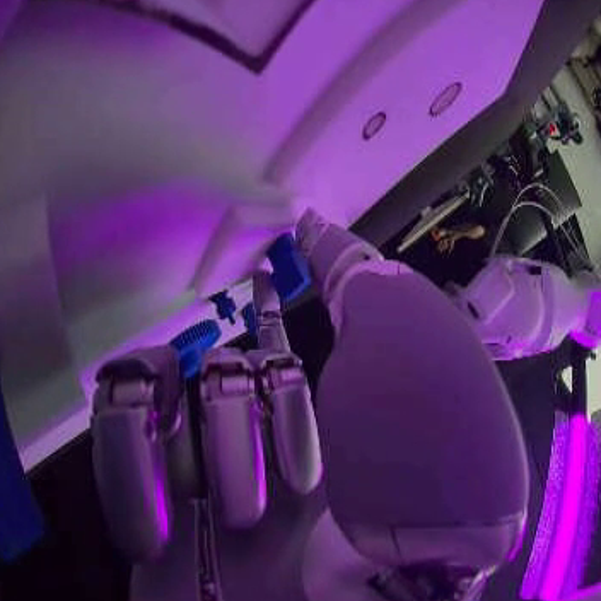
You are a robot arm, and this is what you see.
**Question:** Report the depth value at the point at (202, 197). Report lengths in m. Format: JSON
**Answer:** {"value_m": 0.077}

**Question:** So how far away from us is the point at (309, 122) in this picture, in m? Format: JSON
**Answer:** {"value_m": 0.075}

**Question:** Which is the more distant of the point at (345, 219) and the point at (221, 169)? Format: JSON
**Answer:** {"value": "point at (345, 219)"}

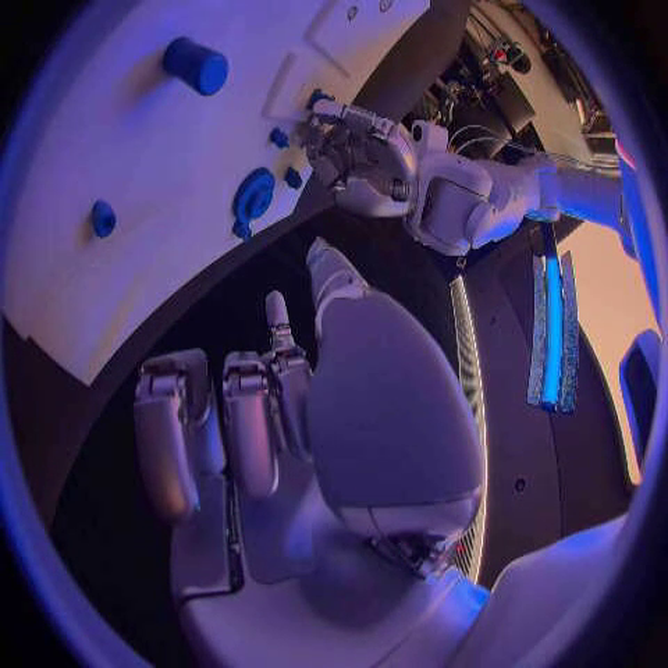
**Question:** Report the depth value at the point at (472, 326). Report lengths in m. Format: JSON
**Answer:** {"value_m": 1.618}

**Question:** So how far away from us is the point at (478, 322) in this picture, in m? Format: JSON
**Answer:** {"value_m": 1.591}

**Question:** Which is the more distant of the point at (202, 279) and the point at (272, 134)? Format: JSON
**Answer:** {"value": "point at (202, 279)"}

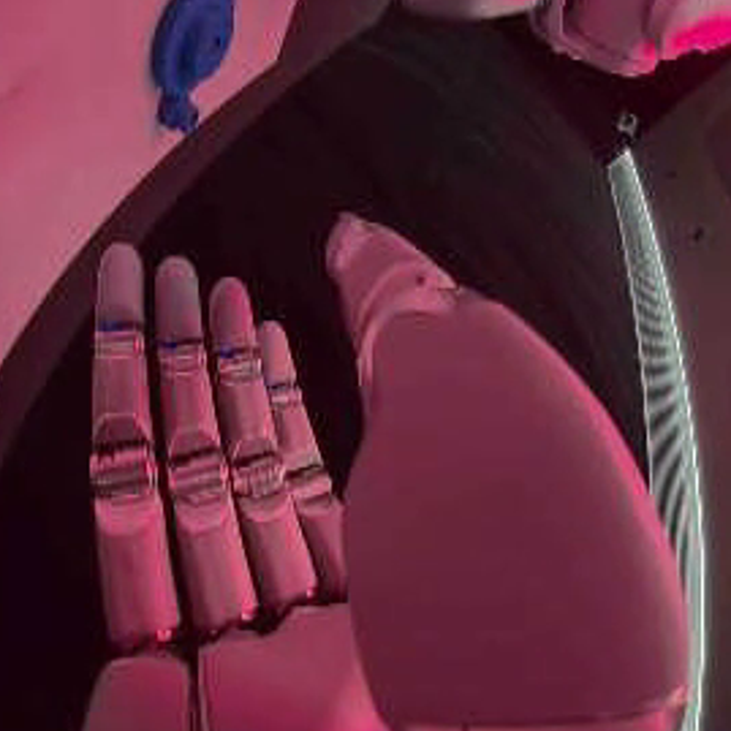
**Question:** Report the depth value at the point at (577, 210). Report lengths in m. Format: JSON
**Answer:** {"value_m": 1.502}

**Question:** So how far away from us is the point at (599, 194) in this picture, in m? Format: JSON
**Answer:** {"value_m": 1.765}

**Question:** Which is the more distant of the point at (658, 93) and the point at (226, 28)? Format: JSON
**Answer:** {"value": "point at (658, 93)"}

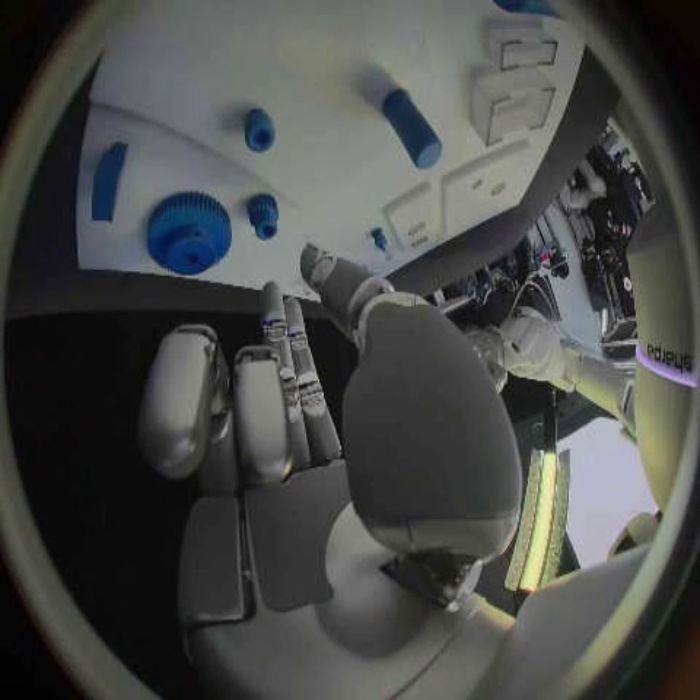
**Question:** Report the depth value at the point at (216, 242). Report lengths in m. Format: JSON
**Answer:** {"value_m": 0.111}

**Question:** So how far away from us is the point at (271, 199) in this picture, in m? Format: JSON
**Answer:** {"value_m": 0.114}

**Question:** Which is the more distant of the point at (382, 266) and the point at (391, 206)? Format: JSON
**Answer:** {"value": "point at (382, 266)"}

